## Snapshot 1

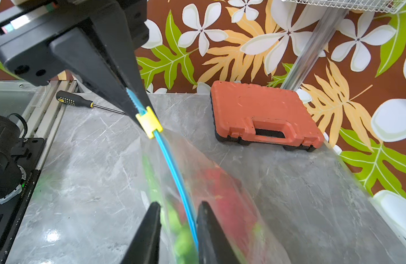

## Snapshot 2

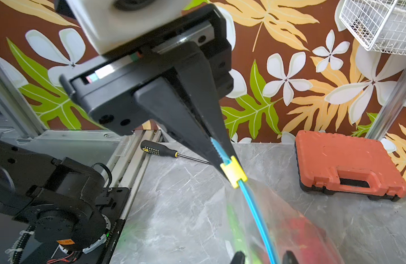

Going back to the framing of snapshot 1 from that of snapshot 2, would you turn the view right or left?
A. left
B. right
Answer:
B
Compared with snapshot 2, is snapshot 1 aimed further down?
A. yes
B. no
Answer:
A
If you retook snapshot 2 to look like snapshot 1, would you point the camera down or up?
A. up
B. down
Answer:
B
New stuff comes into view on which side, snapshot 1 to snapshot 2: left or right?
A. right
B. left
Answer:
B
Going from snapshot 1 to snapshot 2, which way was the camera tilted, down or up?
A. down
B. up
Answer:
B
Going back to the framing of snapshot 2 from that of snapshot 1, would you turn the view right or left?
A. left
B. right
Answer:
A
